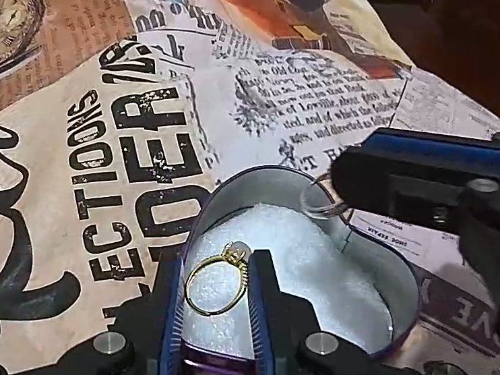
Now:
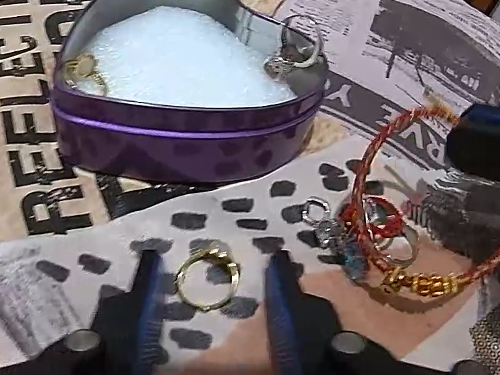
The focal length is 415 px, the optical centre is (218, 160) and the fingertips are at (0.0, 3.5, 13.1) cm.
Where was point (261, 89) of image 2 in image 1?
[366, 314]
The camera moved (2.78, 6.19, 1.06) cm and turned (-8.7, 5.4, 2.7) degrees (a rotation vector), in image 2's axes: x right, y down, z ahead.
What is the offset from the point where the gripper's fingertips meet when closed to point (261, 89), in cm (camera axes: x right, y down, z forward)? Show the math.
Match in image 1: (366, 314)
Lens distortion: too large to triangulate
Depth ≈ 14.9 cm
Right of the camera = (x − centre x) × depth ÷ focal length = (261 − 218) × 14.9 ÷ 415 = 1.5 cm
Down from the camera = (y − centre y) × depth ÷ focal length = (89 − 160) × 14.9 ÷ 415 = -2.5 cm
From the fingertips = (right, down, depth) − fingertips = (1.5, -2.5, 14.9) − (0.0, 3.5, 13.1) = (1.5, -6.0, 1.8) cm
Would closing now pinch that exact spot? no
